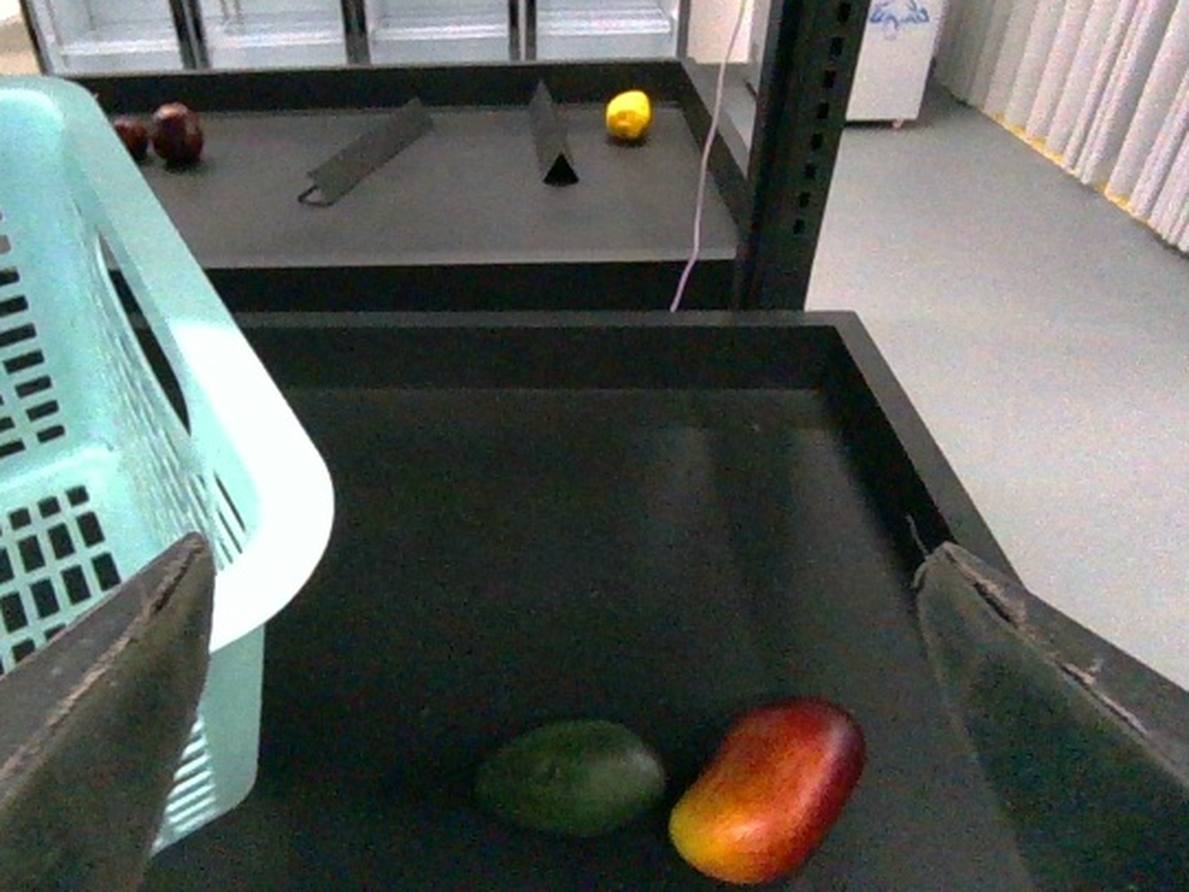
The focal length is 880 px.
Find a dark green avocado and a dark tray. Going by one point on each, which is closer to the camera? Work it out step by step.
Dark green avocado: at (572, 776), depth ≈ 45.2 cm
Dark tray: at (561, 475), depth ≈ 72.0 cm
Depths: 45.2 < 72.0
Closer to the camera: dark green avocado
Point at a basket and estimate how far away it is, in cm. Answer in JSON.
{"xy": [14, 389], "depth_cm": 41.1}
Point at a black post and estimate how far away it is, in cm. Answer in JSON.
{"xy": [825, 58], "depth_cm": 67.7}
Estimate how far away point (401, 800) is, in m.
0.48
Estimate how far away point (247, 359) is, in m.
0.24
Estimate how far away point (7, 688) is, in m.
0.07
